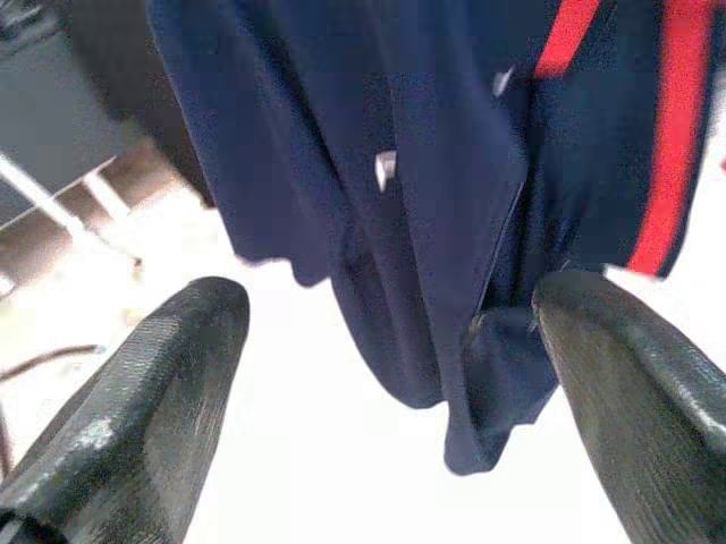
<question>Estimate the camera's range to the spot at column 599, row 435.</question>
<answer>Roughly 81 mm.</answer>
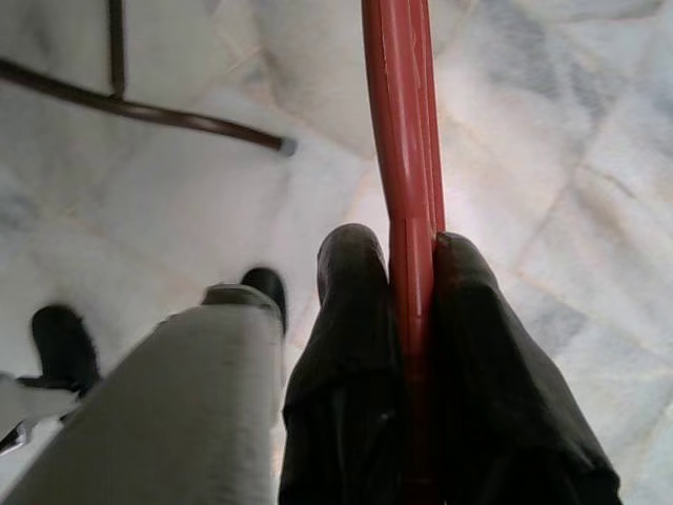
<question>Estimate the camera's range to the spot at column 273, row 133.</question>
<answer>Roughly 590 mm.</answer>
